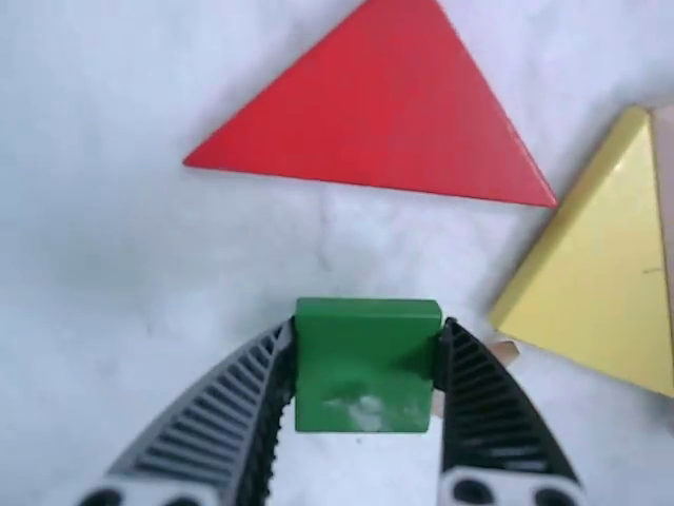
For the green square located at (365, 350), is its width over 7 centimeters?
No

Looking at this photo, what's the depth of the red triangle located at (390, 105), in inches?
4.3 inches

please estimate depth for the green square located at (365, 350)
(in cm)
11.5 centimeters

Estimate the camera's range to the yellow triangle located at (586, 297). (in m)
0.133 meters

